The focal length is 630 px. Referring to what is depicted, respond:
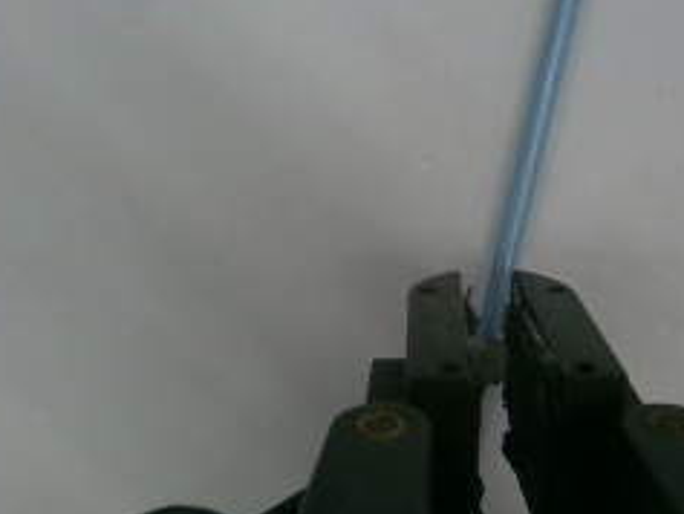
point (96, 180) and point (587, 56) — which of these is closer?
point (587, 56)

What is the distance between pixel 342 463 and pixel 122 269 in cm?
8.9

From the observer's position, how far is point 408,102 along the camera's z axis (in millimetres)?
120

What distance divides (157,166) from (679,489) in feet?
0.366

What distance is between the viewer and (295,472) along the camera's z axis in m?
0.132

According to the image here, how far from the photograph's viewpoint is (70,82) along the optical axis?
13.6 cm

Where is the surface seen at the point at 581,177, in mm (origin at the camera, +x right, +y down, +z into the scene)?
(45, -15, 114)

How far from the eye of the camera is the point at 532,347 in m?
0.079

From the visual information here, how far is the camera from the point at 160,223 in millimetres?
134

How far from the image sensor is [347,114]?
12.3cm

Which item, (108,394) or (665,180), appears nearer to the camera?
(665,180)

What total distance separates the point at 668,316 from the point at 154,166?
10.5cm

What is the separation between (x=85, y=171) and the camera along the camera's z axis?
0.448ft

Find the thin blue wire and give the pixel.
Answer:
(520,218)

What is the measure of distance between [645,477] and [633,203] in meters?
0.068

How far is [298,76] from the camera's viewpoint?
125 mm

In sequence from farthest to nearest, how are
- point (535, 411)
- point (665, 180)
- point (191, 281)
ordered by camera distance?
point (191, 281) > point (665, 180) > point (535, 411)

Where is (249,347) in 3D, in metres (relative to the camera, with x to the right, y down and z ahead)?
(-0.018, 0.019, 0.132)
